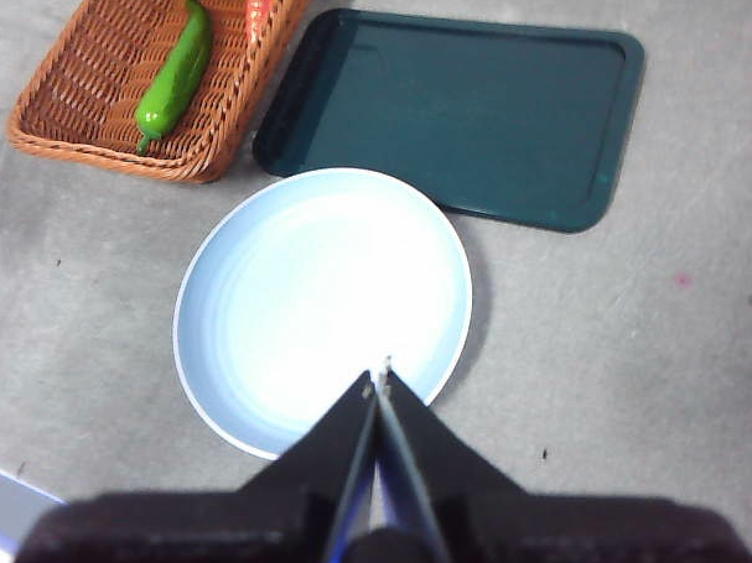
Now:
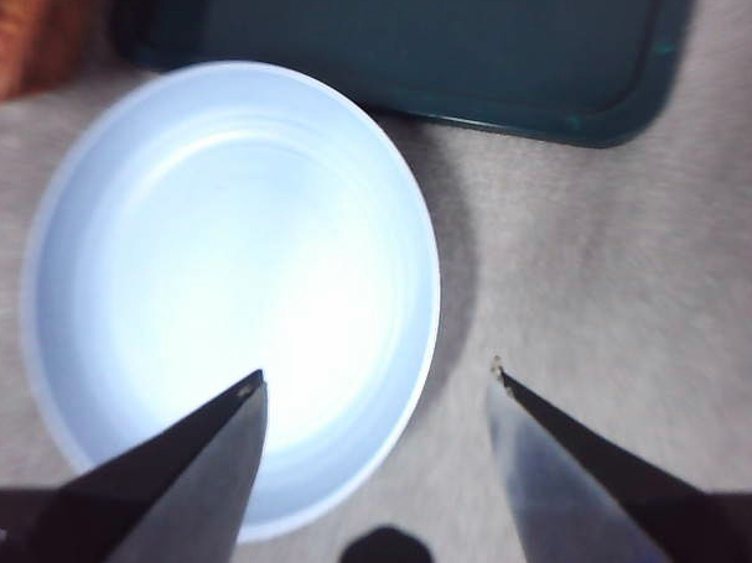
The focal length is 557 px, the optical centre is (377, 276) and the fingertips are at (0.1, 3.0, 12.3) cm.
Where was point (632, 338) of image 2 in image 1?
[591, 342]
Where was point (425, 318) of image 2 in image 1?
[460, 320]
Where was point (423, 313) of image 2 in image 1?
[459, 315]
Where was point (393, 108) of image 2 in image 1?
[440, 202]
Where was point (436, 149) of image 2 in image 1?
[467, 229]
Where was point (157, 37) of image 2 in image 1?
[286, 155]
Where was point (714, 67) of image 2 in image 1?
[635, 192]
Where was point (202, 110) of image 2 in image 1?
[315, 196]
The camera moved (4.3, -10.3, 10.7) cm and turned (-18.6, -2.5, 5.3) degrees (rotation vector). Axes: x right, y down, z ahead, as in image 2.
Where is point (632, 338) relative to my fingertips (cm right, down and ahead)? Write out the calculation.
Match in image 1: (591, 342)
Lens distortion: small
Without the rotation = (591, 342) rotated by (18.6, 2.5, -5.3) degrees = (621, 137)
Shift in y = 137 − 338 = -201 px
Pixels from centre = 137 − 276 = -139 px
Depth = (focal length × move down − pixels from centre × move ahead) ÷ shift = (557 × (-10.3) − (-139) × 10.7) ÷ (-201) = (-5737.1 − (-1487.3)) ÷ (-201) = -4249.8 ÷ (-201) = 21.1 cm
Right of the camera = (x − centre x) × depth ÷ focal length = (632 − 377) × 21.1 ÷ 557 = 9.7 cm
Down from the camera = (y − centre y) × depth ÷ focal length = (338 − 276) × 21.1 ÷ 557 = 2.3 cm
From the fingertips = (right, down, depth) − fingertips = (9.7, 2.3, 21.1) − (0.1, 3.0, 12.3) = (9.6, -0.7, 8.8) cm
Between the fingers? no
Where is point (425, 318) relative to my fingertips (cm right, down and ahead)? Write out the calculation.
Match in image 1: (460, 320)
Lens distortion: small
Without the rotation = (460, 320) rotated by (18.6, 2.5, -5.3) degrees = (483, 127)
Shift in y = 127 − 318 = -191 px
Pixels from centre = 127 − 276 = -149 px
Depth = (focal length × move down − pixels from centre × move ahead) ÷ shift = (557 × (-10.3) − (-149) × 10.7) ÷ (-191) = (-5737.1 − (-1594.3)) ÷ (-191) = -4142.8 ÷ (-191) = 21.7 cm
Right of the camera = (x − centre x) × depth ÷ focal length = (425 − 377) × 21.7 ÷ 557 = 1.9 cm
Down from the camera = (y − centre y) × depth ÷ focal length = (318 − 276) × 21.7 ÷ 557 = 1.6 cm
From the fingertips = (right, down, depth) − fingertips = (1.9, 1.6, 21.7) − (0.1, 3.0, 12.3) = (1.8, -1.4, 9.4) cm
Between the fingers? no
